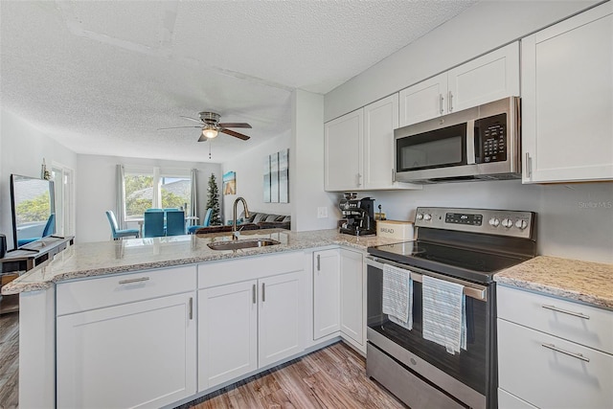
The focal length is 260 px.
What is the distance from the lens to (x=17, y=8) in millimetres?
1544

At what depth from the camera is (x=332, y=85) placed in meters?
2.65

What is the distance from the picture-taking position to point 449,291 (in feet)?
4.24

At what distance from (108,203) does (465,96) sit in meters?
7.96

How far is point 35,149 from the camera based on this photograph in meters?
3.92

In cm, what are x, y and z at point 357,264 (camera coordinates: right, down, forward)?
(40, 47, 200)

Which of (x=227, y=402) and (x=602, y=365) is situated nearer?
(x=602, y=365)

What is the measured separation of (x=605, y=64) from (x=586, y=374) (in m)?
1.28

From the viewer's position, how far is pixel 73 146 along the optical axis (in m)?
5.38

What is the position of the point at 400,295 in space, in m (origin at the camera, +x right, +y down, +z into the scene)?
(0.57, 0.55, 1.54)

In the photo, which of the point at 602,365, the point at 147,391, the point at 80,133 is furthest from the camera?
the point at 80,133

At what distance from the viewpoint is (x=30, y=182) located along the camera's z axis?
338 cm

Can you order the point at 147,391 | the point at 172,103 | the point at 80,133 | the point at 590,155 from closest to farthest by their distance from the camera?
the point at 590,155 → the point at 147,391 → the point at 172,103 → the point at 80,133

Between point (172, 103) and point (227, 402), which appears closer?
point (227, 402)

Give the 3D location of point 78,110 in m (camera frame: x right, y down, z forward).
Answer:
(-2.95, -1.21, 3.31)

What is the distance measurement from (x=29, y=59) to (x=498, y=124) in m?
3.49

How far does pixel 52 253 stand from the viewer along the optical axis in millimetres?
3324

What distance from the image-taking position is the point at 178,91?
279 cm

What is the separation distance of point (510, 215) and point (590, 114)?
646 millimetres

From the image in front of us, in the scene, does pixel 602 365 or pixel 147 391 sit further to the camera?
pixel 147 391

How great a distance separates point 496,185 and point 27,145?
223 inches

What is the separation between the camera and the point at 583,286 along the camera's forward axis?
1.00 meters

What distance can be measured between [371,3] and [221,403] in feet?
8.59
